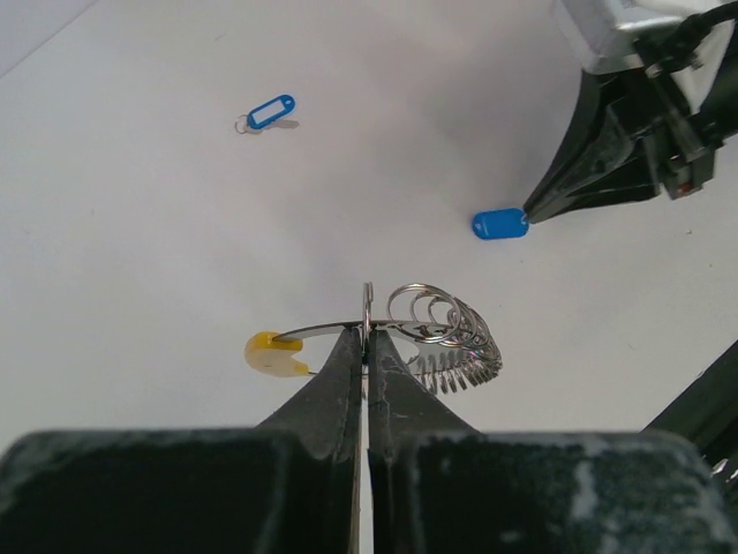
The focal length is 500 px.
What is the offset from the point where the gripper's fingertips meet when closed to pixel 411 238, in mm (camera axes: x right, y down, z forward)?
(34, -49, 246)

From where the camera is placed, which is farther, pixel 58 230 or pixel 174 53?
pixel 174 53

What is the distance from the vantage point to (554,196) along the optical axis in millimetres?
309

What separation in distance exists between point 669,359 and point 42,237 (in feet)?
1.790

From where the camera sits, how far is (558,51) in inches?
16.69

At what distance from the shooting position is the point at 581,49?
19.7 centimetres

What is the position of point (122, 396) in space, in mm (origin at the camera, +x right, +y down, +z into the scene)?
(-201, 97, 404)

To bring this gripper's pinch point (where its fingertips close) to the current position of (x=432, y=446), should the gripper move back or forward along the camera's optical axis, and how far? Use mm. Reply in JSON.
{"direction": "back", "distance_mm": 117}

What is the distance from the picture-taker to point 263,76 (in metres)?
0.486

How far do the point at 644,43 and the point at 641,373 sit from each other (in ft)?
0.737

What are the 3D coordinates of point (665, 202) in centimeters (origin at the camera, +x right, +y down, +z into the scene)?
(21.8, -5.5, 36.1)

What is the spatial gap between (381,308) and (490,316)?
3.23 inches

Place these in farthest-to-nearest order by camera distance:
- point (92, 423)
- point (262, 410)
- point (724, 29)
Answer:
point (92, 423), point (262, 410), point (724, 29)

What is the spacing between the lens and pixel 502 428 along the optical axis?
1.098 ft

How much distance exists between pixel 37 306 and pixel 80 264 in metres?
0.053

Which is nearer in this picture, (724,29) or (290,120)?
(724,29)

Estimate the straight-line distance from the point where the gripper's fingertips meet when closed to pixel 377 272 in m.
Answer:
0.244

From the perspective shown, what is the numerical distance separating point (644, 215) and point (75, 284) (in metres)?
0.481

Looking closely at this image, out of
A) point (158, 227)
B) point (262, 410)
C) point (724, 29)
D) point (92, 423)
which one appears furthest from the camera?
point (158, 227)

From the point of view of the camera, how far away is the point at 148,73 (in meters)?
0.522

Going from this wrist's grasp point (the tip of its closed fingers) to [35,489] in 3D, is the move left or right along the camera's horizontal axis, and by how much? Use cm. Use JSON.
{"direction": "left", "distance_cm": 2.0}

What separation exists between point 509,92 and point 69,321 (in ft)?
1.417

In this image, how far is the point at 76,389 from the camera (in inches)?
16.37

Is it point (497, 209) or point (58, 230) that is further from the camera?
point (58, 230)

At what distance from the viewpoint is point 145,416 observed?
0.394m

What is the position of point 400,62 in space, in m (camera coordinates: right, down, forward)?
(0.029, -0.196, 0.457)

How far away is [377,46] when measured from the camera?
0.469 meters
